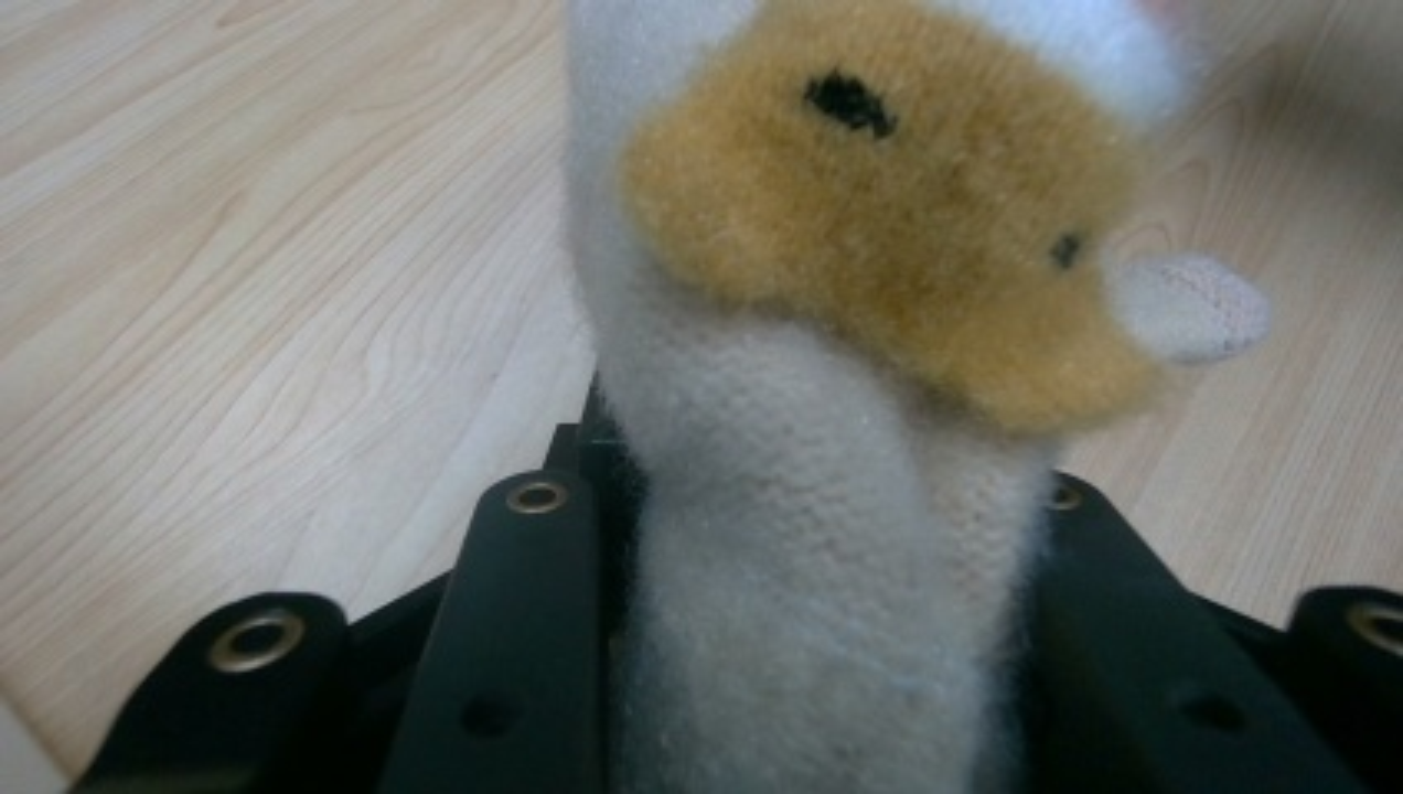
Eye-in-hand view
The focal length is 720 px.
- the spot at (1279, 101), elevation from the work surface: 0.0 centimetres
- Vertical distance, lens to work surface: 19.6 centimetres
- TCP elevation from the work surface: 9.3 centimetres
